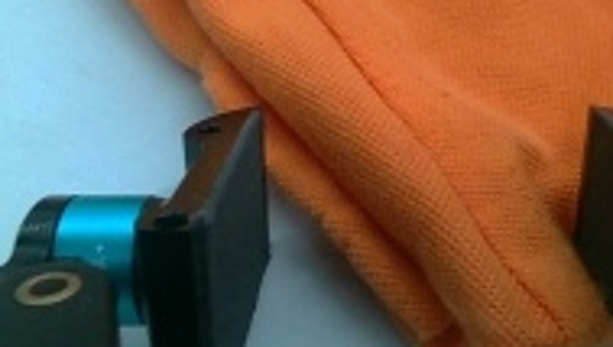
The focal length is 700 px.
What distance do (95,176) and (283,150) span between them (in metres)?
0.035

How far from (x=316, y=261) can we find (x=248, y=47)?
0.032 m

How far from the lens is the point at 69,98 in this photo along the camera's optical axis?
0.407ft

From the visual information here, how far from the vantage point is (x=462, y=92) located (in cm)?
10.4

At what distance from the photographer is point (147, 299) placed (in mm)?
73

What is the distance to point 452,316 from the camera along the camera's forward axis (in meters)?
0.092

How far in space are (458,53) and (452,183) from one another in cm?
3.0

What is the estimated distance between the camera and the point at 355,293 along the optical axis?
10.3 centimetres

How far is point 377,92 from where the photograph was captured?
9.6 cm

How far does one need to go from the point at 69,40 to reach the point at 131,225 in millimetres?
64

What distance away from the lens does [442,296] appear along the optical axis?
88 mm

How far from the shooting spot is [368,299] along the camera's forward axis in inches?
4.12

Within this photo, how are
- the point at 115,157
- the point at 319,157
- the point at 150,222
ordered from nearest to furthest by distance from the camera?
1. the point at 150,222
2. the point at 319,157
3. the point at 115,157

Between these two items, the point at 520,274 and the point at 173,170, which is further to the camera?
the point at 173,170

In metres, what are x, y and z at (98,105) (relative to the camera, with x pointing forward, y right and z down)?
(0.123, -0.035, -0.012)

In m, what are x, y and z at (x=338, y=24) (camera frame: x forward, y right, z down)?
(0.102, 0.005, -0.022)

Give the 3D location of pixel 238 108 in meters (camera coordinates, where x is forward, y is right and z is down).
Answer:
(0.103, -0.010, -0.009)

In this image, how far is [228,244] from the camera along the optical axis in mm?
78

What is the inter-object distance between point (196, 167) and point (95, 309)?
0.021 m

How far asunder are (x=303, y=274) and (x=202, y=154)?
2.6 centimetres

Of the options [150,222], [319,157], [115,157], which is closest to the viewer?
[150,222]

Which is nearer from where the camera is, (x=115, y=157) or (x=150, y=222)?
(x=150, y=222)

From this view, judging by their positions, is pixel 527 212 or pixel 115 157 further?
pixel 115 157
